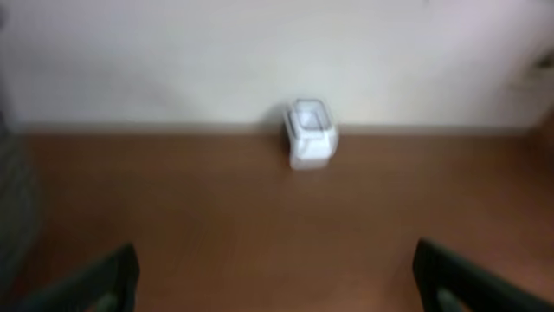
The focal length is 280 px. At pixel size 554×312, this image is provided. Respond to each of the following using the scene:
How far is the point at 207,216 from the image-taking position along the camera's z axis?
0.474 metres

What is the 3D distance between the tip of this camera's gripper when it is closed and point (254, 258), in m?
0.352

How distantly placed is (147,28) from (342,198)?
0.483 meters

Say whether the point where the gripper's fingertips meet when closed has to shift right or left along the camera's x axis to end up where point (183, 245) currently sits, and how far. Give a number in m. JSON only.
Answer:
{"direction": "left", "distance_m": 0.142}

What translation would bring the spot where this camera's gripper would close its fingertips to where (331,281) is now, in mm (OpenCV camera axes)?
(80, 149, 317)

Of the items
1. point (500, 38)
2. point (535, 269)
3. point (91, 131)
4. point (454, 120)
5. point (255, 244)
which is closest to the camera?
point (255, 244)

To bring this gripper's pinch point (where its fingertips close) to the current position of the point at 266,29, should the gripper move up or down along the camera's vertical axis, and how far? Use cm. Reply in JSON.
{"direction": "up", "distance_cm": 28.3}

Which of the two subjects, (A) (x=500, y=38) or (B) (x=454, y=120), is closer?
(A) (x=500, y=38)

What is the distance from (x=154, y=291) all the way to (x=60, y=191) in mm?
256

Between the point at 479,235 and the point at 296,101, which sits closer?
the point at 479,235

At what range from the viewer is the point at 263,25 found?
1.777 feet

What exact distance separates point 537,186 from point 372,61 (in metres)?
0.521

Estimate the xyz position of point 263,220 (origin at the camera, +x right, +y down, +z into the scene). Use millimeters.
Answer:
(-24, 109, 483)

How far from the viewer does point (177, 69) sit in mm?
562

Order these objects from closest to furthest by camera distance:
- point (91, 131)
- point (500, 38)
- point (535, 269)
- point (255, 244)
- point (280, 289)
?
point (280, 289) < point (255, 244) < point (535, 269) < point (91, 131) < point (500, 38)

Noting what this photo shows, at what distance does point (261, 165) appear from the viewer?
0.597 m

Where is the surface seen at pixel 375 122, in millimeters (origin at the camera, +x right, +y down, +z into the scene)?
(260, -92, 748)

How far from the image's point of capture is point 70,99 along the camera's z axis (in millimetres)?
556

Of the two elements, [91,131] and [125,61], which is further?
[91,131]

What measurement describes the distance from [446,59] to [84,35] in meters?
0.768

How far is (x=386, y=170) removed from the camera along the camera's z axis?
64.7 cm

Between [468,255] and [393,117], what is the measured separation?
383 mm

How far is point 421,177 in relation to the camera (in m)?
0.645

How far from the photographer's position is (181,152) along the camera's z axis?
0.593 m

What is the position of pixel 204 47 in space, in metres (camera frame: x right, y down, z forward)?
(-0.142, -0.214, 0.546)

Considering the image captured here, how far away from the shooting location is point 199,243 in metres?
0.432

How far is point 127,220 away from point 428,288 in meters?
0.461
